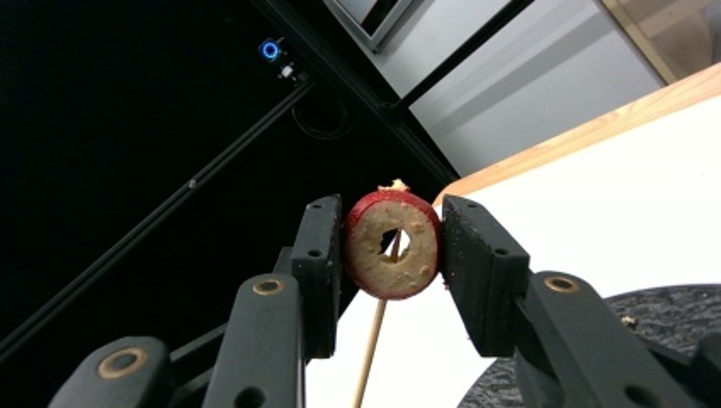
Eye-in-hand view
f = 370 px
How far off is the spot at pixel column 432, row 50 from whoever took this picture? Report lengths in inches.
Close to 59.7 in.
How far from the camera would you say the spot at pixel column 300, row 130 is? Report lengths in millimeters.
The depth is 1432 mm.
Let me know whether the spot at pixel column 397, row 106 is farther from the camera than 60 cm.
yes
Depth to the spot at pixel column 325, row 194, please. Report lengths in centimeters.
The depth is 142.8 cm.
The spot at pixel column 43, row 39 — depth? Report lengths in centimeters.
Close to 104.3 cm.
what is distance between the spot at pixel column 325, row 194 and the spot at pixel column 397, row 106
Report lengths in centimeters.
About 44.1 cm, straight-line.
